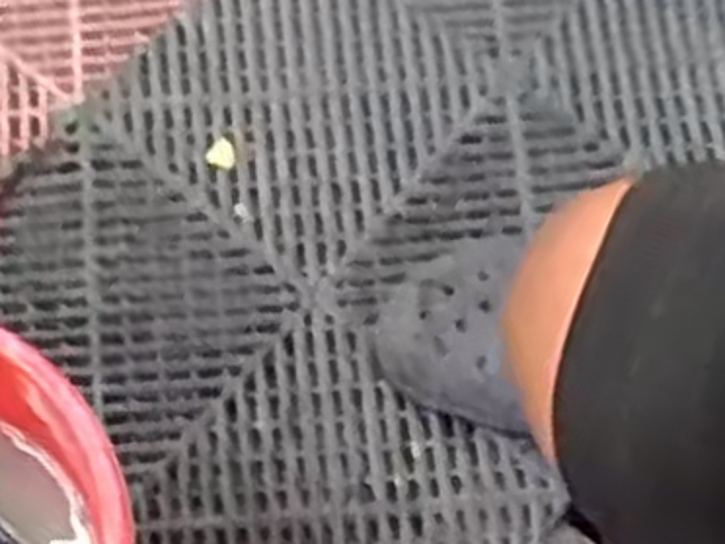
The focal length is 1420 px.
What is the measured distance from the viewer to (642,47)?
1.00 m

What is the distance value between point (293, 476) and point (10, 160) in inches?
11.10

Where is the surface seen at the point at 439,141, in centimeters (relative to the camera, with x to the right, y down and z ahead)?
(5.0, -8.6, 95.8)

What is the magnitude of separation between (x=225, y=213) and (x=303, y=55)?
0.13 meters

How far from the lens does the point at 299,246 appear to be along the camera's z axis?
3.038 feet

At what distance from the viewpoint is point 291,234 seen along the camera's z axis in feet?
3.05

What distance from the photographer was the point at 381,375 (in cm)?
88.3

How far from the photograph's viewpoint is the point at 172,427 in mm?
864

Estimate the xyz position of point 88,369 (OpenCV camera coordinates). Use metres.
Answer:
(-0.172, 0.061, 0.876)

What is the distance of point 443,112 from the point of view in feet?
3.18

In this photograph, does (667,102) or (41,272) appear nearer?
(41,272)

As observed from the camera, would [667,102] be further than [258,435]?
Yes

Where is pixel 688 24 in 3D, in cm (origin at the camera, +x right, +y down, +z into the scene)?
(22.0, -16.7, 100.6)

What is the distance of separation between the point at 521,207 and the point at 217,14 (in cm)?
25.0

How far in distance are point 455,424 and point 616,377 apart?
46.5cm

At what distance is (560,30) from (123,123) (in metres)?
0.30

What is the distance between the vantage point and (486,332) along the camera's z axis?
854 mm

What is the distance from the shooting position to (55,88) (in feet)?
3.13

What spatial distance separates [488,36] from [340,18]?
0.333 ft

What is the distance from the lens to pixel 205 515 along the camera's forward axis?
2.775ft
